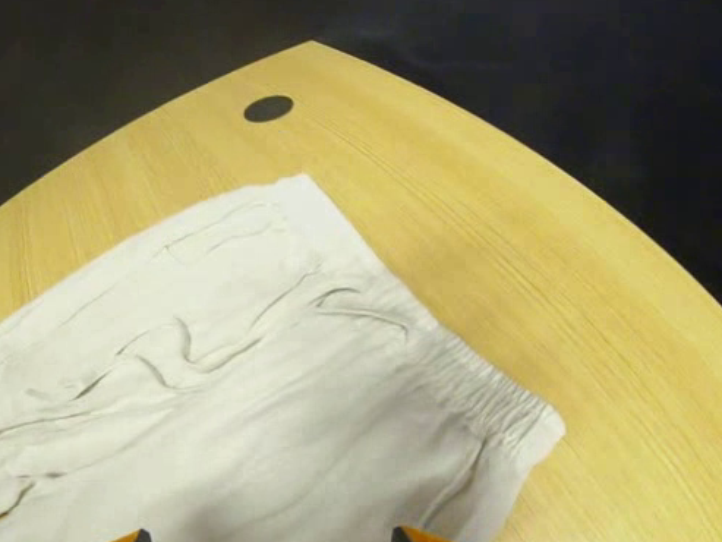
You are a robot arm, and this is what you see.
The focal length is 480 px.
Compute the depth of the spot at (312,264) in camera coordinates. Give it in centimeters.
about 31.2 cm
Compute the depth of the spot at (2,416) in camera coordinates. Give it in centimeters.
about 25.8 cm
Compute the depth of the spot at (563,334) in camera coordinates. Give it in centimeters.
about 27.5 cm
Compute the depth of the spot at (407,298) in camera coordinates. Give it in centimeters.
about 29.0 cm
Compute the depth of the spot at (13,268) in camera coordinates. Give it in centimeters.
about 37.0 cm
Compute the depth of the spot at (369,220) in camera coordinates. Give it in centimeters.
about 34.8 cm
